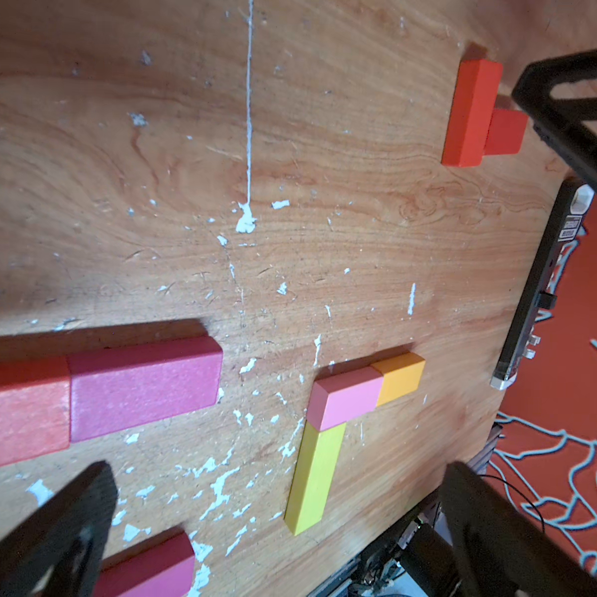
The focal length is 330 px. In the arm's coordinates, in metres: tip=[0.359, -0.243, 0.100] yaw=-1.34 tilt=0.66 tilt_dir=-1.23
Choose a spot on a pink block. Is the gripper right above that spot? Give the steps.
Pink block: at (143, 384)
Where the gripper would land: (184, 366)
Gap right in the picture ≈ -0.017 m
Gap up in the picture ≈ -0.001 m
Picture right, in the arm's axes = (cos(yaw), sin(yaw)) = (cos(-1.34), sin(-1.34)) = (0.229, -0.973)
Picture up, in the arm's axes = (-sin(yaw), cos(yaw)) = (0.973, 0.229)
Move = gap right × picture right + gap up × picture up = -0.017 × (0.229, -0.973) + (-0.001) × (0.973, 0.229) = (-0.005, 0.016) m
New position = tip + move = (0.359, -0.243) + (-0.005, 0.016) = (0.354, -0.227) m
Distance to move = √((-0.005)² + 0.016²) = 0.017 m
Lined up (within 0.02 m)? 0.017 < 0.02, so yes
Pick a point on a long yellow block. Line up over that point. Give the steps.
Long yellow block: at (319, 450)
Where the gripper would land: (184, 366)
Gap right in the picture ≈ 0.088 m
Gap up in the picture ≈ -0.105 m
Picture right, in the arm's axes = (cos(yaw), sin(yaw)) = (cos(-1.34), sin(-1.34)) = (0.229, -0.973)
Picture up, in the arm's axes = (-sin(yaw), cos(yaw)) = (0.973, 0.229)
Move = gap right × picture right + gap up × picture up = 0.088 × (0.229, -0.973) + (-0.105) × (0.973, 0.229) = (-0.082, -0.110) m
New position = tip + move = (0.359, -0.243) + (-0.082, -0.110) = (0.277, -0.353) m
Distance to move = √((-0.082)² + (-0.110)²) = 0.137 m
Lined up before moving (within 0.02 m)? 0.137 ≥ 0.02, so no
